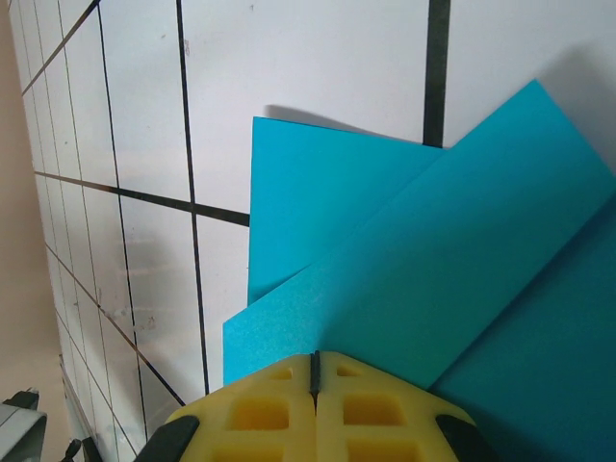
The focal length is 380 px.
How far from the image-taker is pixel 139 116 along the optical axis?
0.572 ft

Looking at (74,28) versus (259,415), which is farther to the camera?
(74,28)

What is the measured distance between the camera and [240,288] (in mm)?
126

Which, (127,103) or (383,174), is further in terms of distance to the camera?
(127,103)

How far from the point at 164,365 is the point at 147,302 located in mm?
34

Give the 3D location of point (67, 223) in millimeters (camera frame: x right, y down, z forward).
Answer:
(-235, -11, 369)

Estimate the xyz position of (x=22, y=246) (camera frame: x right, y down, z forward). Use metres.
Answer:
(-0.413, 0.017, 0.546)

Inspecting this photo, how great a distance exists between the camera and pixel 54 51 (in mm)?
303

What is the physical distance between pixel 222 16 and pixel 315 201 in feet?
0.22

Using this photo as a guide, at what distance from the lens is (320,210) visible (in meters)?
0.09

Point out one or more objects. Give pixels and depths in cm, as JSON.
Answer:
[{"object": "folded layers", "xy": [433, 279], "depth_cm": 6.5}]

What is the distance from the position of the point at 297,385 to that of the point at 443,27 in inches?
2.70

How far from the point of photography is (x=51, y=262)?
520 millimetres

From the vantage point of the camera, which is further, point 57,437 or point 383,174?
point 57,437

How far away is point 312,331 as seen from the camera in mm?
90

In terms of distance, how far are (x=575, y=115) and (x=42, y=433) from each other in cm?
21.1

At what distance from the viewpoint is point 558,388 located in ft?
0.18

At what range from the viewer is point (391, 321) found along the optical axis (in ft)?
0.24
